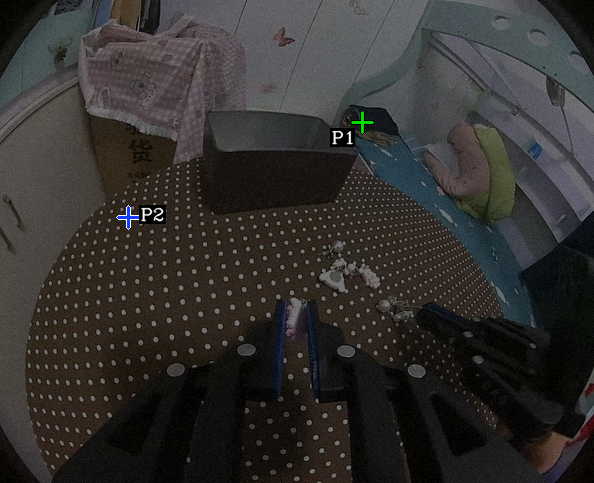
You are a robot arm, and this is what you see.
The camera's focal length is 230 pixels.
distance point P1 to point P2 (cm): 134.3
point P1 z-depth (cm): 117.1
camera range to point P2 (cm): 17.1
